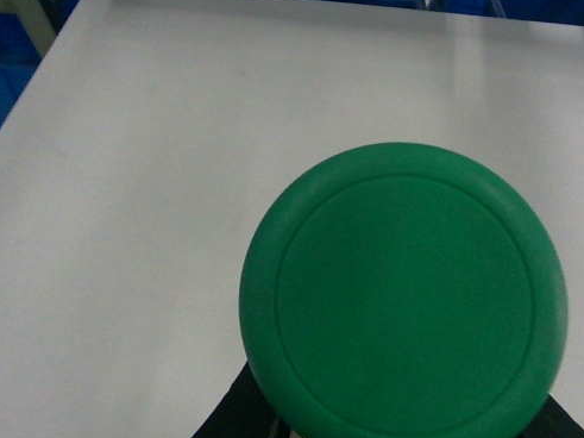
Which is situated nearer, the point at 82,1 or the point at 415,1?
the point at 82,1

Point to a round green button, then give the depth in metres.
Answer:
(401, 306), 0.061 metres

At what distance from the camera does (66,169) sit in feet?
1.12

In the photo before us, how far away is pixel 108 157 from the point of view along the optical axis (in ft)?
1.13

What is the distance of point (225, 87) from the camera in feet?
1.25

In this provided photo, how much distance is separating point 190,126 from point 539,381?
0.33 metres

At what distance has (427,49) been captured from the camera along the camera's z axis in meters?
0.41

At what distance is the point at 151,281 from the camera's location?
0.29 m

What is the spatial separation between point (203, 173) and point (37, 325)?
0.14 meters

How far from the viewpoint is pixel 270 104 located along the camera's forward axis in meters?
0.37

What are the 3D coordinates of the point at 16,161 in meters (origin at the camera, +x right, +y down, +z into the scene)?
(-0.193, -0.041, 0.345)

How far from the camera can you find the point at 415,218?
62 mm

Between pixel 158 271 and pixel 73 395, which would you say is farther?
pixel 158 271

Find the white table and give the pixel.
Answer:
(118,204)

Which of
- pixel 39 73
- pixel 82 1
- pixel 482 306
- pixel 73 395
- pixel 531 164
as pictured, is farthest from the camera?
pixel 82 1

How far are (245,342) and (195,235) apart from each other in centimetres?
25.2

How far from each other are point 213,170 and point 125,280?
9.5cm

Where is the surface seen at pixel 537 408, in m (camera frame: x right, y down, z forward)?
(0.032, 0.025, 0.059)

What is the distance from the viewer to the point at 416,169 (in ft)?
0.21
